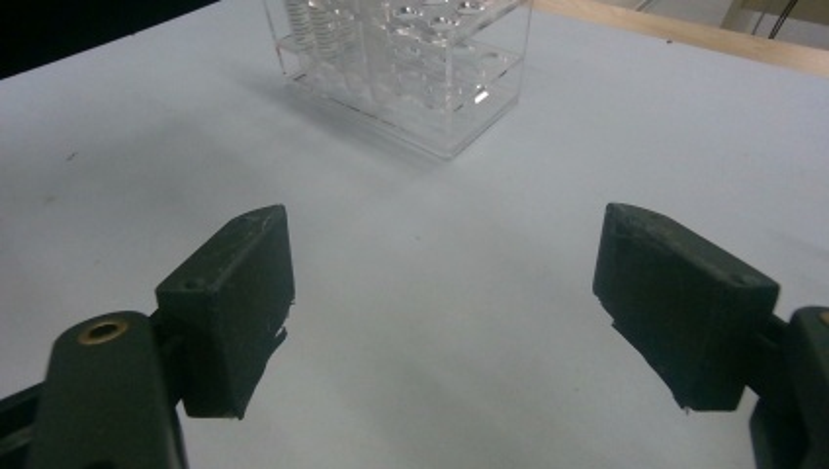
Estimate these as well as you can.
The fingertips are 72 mm off the table.
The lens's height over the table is 161 mm.
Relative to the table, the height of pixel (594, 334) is 0 mm.
